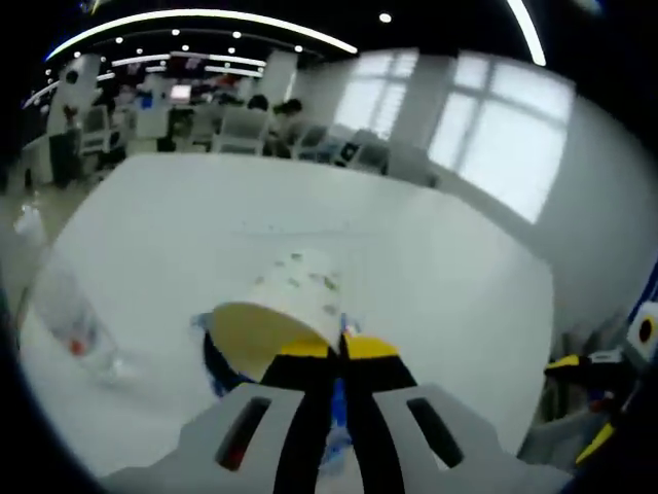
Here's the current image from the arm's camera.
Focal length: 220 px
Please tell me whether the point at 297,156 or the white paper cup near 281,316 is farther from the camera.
The point at 297,156 lies farther out.

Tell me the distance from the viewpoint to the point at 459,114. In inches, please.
The point at 459,114 sits about 81.5 inches away.

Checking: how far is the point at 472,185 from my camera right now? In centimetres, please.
The camera is 208.8 centimetres from the point at 472,185.

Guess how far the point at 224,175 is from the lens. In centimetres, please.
Its depth is about 60.1 centimetres.

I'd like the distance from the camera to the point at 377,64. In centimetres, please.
The depth is 303.4 centimetres.

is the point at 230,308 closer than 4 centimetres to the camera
No

